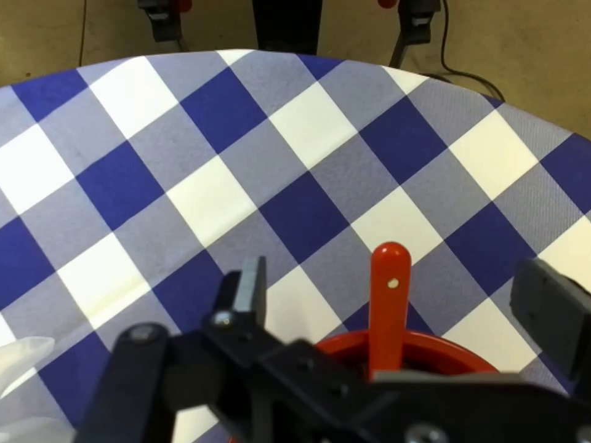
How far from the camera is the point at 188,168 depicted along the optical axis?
28.9 cm

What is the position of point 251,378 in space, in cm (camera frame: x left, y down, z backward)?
(0.9, 3.4, -9.7)

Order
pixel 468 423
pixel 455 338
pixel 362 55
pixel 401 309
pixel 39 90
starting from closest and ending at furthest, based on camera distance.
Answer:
pixel 468 423 → pixel 401 309 → pixel 455 338 → pixel 39 90 → pixel 362 55

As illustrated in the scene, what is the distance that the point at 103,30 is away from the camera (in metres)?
1.103

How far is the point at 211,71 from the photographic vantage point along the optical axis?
297mm

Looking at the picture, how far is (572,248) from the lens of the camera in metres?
0.281

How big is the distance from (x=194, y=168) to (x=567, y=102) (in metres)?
1.094

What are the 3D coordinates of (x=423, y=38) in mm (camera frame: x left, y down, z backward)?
(-106, -152, -372)

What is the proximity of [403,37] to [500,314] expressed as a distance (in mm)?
238

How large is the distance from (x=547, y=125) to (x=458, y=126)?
5.8 cm

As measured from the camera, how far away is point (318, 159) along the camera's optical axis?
289mm

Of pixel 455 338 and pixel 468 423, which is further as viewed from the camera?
pixel 455 338

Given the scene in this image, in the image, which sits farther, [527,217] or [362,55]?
[362,55]

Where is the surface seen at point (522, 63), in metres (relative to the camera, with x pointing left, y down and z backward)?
(-0.551, -0.383, -1.089)

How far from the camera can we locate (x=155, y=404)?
87mm

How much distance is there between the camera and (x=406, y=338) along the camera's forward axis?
0.724 feet

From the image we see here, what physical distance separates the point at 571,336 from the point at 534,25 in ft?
3.978

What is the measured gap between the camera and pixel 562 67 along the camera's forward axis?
108.7 cm

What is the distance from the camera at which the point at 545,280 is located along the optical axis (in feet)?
0.460

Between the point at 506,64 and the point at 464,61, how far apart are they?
102 millimetres

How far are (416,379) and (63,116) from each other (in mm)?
282

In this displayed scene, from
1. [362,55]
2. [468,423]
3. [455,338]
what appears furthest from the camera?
[362,55]
